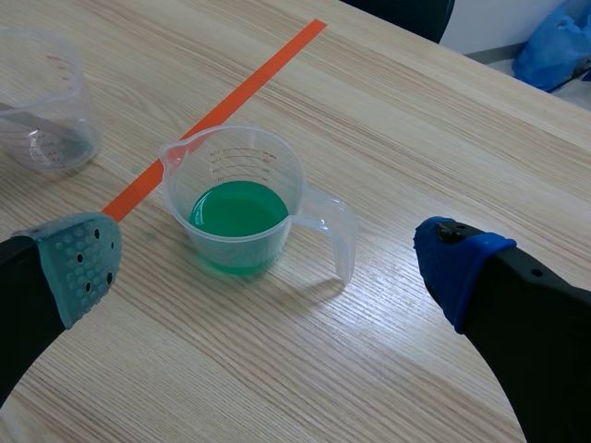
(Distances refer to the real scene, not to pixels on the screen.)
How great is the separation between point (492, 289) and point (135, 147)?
1.112 ft

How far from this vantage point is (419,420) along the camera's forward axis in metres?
0.253

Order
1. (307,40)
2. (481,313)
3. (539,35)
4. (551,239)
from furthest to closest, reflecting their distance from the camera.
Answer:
(539,35) > (307,40) > (551,239) > (481,313)

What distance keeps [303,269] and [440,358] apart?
0.126 metres

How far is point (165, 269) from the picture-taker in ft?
0.936

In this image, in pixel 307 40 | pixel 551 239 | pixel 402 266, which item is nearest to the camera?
pixel 402 266

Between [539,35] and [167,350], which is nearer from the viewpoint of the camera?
[167,350]

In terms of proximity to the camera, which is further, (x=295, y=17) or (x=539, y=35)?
(x=539, y=35)

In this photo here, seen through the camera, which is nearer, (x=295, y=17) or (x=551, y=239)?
(x=551, y=239)

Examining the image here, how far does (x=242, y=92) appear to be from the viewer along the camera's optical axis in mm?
392

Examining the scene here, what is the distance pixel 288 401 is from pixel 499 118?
1.250ft

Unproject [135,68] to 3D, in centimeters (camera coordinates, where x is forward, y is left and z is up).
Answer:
(39.3, 18.2, 16.6)

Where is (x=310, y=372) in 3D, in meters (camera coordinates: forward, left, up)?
(0.260, -0.007, -0.110)

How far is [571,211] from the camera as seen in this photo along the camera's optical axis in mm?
361

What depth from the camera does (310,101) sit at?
39.7cm

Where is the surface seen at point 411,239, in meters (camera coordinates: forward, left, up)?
(0.325, -0.099, -0.018)

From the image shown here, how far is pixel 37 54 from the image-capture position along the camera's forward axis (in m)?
0.292

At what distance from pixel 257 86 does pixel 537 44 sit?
162.7 centimetres

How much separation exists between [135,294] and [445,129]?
1.148 feet

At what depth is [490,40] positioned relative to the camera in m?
1.461

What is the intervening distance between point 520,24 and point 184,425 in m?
1.810

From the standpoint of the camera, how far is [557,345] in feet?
0.219

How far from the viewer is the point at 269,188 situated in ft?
0.982
